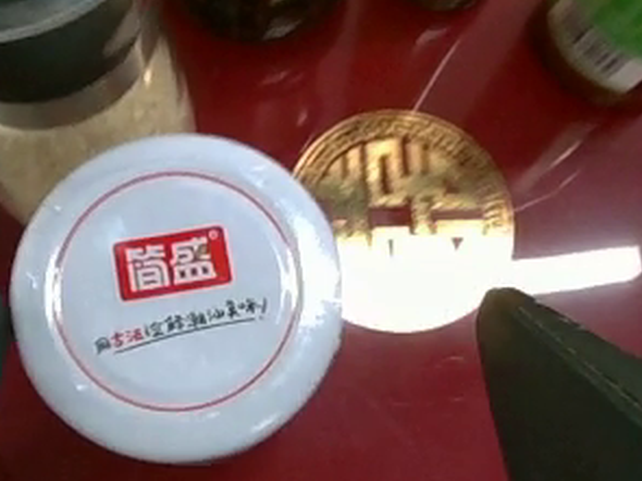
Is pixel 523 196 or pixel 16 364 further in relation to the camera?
pixel 523 196

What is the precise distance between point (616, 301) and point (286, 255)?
0.478 ft

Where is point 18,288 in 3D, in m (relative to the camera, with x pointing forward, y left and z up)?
(0.152, 0.055, -0.009)

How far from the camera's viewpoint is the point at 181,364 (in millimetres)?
150

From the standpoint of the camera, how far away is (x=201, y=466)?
0.24 metres

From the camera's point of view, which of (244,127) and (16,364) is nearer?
(16,364)

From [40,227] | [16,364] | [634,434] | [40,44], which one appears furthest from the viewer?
[16,364]

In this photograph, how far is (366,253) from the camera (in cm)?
25.9

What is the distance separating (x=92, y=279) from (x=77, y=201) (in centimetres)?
1.5

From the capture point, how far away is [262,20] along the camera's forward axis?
255 millimetres

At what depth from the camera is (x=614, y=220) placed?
273 mm

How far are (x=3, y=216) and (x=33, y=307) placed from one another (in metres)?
0.11

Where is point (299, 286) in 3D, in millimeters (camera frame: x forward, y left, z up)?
(157, 4, -8)

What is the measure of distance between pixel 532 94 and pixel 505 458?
16.9cm

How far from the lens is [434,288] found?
25.9cm

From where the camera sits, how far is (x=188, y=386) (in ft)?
0.49

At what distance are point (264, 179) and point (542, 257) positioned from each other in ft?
0.43

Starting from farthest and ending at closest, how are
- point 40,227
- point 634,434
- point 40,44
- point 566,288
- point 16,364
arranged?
point 566,288
point 16,364
point 40,227
point 40,44
point 634,434

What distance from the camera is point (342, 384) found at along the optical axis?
0.25 meters

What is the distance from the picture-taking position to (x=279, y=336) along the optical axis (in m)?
0.15

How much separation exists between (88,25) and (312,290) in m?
0.06

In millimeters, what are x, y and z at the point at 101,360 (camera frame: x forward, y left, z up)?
(149, 39, -21)

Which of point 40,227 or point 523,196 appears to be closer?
point 40,227
